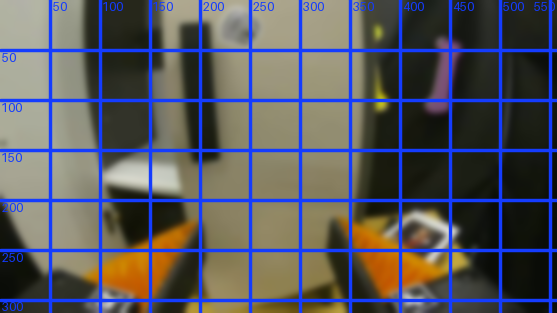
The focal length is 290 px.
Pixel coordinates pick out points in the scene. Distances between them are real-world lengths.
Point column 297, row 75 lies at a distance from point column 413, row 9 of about seventy-eight centimetres.
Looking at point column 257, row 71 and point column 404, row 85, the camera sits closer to point column 257, row 71.
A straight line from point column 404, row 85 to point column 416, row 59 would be eleven centimetres long.
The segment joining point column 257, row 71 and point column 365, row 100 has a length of sixteen centimetres.
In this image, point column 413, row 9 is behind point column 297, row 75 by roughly forty-six centimetres.
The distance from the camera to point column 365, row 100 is thirty-seven centimetres.
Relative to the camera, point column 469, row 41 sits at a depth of eighty centimetres.
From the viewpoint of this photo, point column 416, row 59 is eighty-four centimetres away.
